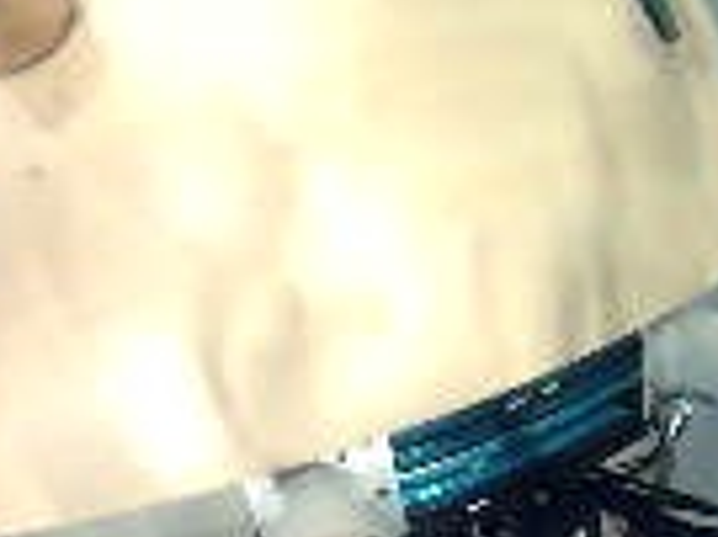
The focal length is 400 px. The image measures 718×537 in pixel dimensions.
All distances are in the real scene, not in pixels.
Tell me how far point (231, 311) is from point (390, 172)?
15.8cm

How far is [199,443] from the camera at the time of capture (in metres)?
0.27

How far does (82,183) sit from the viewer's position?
0.25 metres

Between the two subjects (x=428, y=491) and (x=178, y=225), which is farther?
(x=428, y=491)

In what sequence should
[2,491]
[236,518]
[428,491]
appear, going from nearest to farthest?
[2,491] < [428,491] < [236,518]

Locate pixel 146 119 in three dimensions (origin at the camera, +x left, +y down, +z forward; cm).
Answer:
(14.7, -11.9, 26.6)

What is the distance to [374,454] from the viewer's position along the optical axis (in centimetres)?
34.3

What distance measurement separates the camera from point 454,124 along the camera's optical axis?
330 millimetres

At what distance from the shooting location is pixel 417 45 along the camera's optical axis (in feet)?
1.06

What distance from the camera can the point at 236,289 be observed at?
0.924ft

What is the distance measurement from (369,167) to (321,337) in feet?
0.43

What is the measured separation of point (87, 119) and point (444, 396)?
355 mm

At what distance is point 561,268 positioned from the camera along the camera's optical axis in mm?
354

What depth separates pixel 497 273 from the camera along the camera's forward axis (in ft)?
1.10

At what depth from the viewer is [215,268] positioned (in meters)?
0.28

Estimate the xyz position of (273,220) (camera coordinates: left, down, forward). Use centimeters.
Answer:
(5.9, -3.6, 29.0)

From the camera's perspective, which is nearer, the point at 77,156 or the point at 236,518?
the point at 77,156

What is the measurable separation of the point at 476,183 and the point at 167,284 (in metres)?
0.25

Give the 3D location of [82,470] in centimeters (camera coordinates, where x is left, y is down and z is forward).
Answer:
(22.0, 16.5, 24.2)

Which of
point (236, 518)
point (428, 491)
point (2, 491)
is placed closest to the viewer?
point (2, 491)

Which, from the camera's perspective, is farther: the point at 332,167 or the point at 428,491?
the point at 428,491

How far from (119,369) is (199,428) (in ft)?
0.26

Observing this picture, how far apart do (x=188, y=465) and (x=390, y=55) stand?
0.37 m
